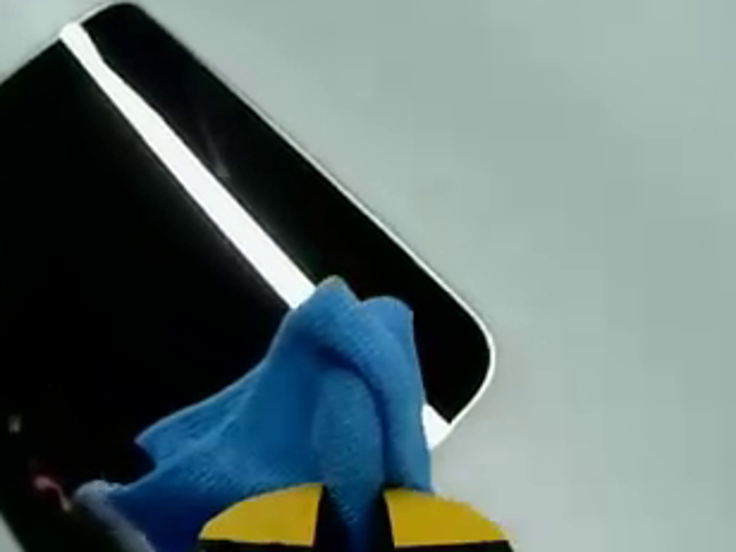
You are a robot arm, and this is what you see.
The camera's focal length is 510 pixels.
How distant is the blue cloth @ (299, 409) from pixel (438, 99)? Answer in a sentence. The segment joining pixel (438, 99) and the blue cloth @ (299, 409) has a length of 122mm.
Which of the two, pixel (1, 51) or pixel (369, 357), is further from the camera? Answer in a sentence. Of pixel (1, 51) and pixel (369, 357), the one with the larger depth is pixel (1, 51).
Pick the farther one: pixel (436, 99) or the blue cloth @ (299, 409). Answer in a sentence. Of pixel (436, 99) and the blue cloth @ (299, 409), the one with the larger depth is pixel (436, 99).
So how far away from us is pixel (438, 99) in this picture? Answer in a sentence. Pixel (438, 99) sits 179mm from the camera.
